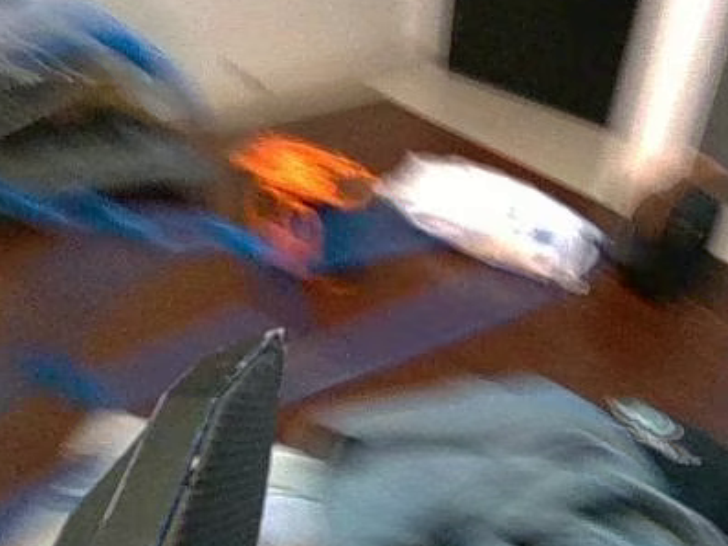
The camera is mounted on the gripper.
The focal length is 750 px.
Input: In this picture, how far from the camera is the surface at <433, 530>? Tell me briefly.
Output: Somewhere near 25.0 centimeters.
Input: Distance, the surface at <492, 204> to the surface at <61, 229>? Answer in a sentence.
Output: That's roughly 33.7 centimeters.
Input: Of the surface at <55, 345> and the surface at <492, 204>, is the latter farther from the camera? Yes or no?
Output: yes
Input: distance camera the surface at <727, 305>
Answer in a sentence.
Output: The depth is 55.6 centimeters.
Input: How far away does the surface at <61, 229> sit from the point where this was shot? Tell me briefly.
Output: Estimated at 58.4 centimeters.
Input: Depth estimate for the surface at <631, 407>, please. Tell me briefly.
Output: 44.4 centimeters or so.
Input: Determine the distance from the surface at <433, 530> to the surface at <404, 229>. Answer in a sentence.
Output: The distance is about 39.2 centimeters.
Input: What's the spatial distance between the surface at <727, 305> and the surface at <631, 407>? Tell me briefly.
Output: 17.6 centimeters or so.
